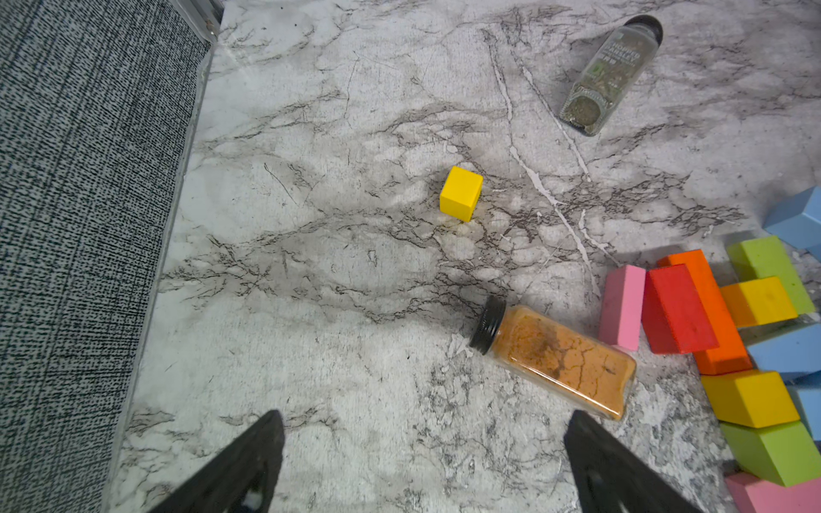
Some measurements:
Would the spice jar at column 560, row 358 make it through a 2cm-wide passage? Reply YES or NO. NO
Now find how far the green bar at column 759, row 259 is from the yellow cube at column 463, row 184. 23.8cm or so.
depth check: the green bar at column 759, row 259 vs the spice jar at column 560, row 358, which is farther My answer is the green bar.
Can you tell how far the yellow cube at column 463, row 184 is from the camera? 24.5cm.
